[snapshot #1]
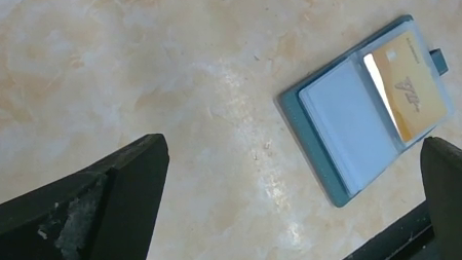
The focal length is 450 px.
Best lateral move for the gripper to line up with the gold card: right.
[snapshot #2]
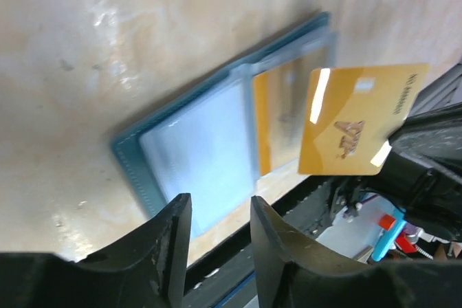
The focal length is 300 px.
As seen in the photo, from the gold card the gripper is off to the left.
